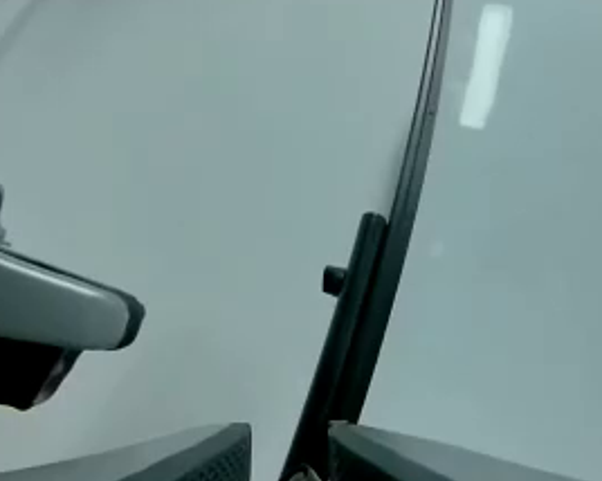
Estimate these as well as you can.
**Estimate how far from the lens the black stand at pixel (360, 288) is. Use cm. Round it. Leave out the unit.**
24

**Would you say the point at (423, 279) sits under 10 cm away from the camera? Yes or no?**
no

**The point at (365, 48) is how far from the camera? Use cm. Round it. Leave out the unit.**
71

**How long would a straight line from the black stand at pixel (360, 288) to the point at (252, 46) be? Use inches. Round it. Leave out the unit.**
31

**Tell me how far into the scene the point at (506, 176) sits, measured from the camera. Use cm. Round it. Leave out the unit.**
25

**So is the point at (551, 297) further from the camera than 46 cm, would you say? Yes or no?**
no

